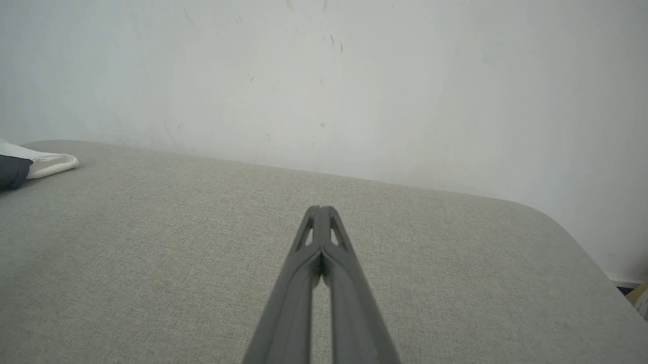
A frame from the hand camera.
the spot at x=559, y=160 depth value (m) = 0.492
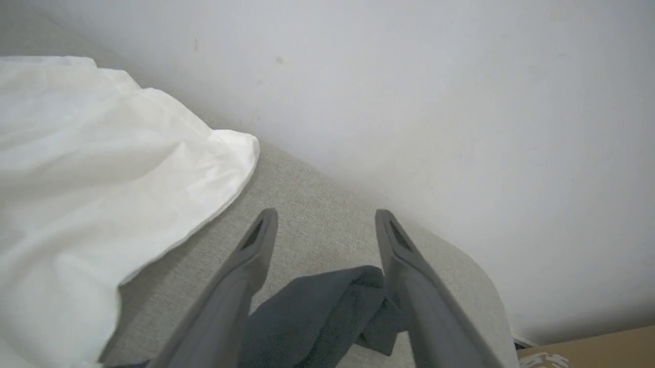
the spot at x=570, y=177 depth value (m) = 0.356
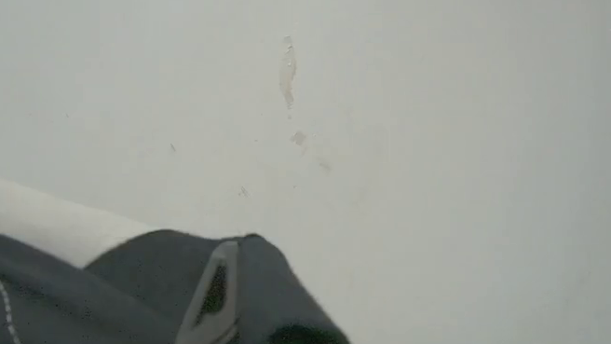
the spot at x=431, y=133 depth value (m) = 0.531
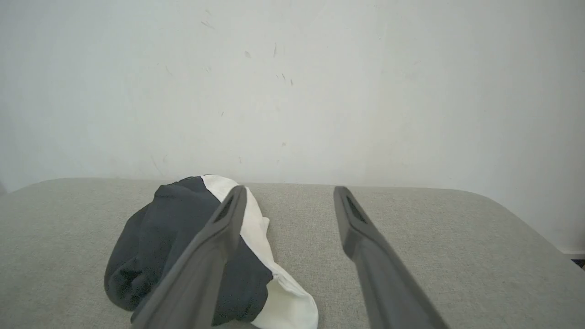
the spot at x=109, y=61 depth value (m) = 0.542
